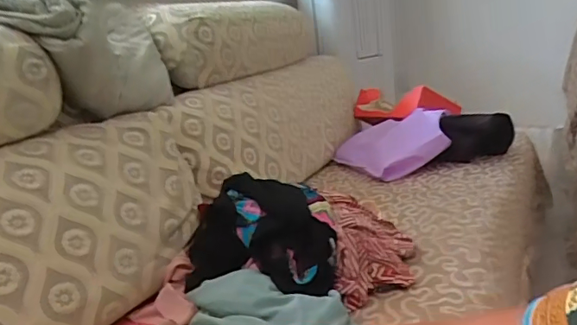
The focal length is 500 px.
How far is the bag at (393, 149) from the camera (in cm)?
119.2
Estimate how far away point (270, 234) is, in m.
0.720
